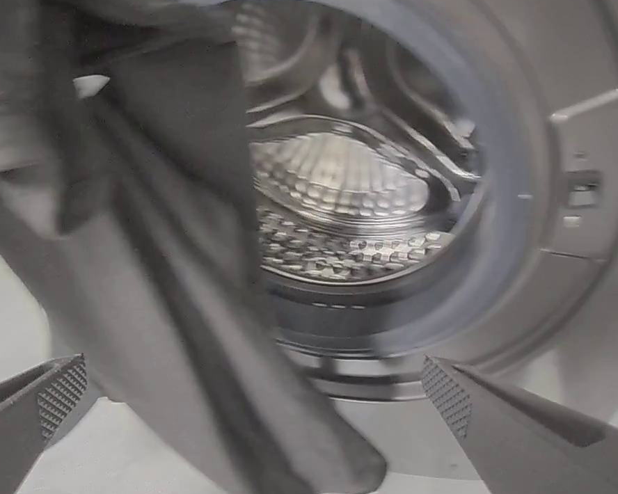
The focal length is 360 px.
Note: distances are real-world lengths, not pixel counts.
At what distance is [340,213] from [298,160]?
0.105m

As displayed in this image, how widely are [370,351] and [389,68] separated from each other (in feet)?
1.114

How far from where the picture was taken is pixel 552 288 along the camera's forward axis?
0.232 metres

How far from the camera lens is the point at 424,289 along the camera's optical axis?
1.016 feet

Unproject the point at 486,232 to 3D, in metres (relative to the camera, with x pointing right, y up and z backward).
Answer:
(0.115, 0.007, -0.229)

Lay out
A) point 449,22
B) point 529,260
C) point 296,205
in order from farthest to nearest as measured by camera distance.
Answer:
point 296,205
point 529,260
point 449,22

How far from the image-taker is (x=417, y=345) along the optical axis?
30.3cm

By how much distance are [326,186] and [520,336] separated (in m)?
0.352

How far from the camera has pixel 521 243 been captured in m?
0.218

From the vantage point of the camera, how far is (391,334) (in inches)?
12.00

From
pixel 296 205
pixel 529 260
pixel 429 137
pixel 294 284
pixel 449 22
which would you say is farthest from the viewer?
pixel 296 205

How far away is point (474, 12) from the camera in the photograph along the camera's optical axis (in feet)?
0.479

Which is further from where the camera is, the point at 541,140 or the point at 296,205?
the point at 296,205

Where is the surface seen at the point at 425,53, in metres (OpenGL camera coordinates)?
(0.061, 0.093, -0.162)

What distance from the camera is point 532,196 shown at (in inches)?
7.76

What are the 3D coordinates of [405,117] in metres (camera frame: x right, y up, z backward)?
(0.136, 0.172, -0.471)

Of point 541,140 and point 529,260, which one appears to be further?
point 529,260

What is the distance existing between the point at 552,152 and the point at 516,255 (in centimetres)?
7.1

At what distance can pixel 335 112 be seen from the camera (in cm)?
49.7

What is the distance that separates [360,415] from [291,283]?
0.169 m

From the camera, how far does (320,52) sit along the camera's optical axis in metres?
0.434

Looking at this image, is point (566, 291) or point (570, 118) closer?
point (570, 118)

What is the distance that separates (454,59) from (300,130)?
39.1 cm
